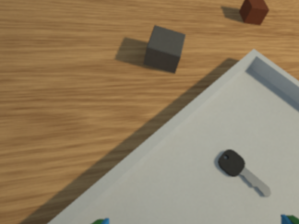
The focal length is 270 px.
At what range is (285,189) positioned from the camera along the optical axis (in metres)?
0.194

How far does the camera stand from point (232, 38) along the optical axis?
0.959 ft

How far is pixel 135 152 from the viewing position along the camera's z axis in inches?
6.95

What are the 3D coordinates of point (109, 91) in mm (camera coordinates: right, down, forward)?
(-32, -17, 225)

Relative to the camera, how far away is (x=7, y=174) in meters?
0.178

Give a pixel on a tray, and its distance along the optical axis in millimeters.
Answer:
(221, 212), 178 millimeters

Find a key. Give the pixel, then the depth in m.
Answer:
(239, 169), 0.195 m

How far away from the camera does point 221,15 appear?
31.5cm

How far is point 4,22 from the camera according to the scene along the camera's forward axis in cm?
25.0

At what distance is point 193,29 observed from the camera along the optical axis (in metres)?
0.289

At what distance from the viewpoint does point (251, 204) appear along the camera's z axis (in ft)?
0.604

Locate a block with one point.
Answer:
[164,49]
